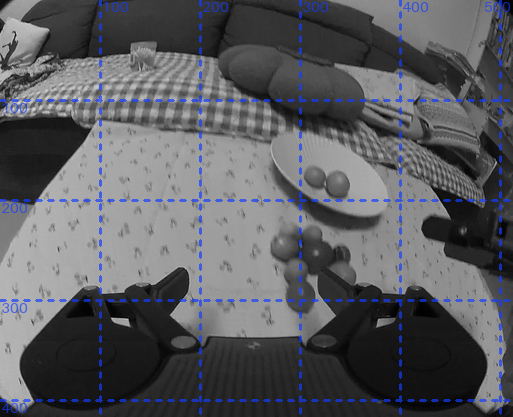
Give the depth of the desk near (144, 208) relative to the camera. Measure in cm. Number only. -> 27.5
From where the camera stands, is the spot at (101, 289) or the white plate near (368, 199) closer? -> spot at (101, 289)
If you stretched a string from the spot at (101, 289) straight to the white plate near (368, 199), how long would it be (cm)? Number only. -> 39.4
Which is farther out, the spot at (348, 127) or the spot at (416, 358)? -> spot at (348, 127)
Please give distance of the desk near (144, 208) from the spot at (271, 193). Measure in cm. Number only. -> 17.4
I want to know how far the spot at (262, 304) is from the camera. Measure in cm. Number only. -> 22.7
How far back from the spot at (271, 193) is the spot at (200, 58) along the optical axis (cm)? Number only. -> 34.9
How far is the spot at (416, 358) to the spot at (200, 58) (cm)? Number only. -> 90.3
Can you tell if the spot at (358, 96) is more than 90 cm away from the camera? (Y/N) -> N.
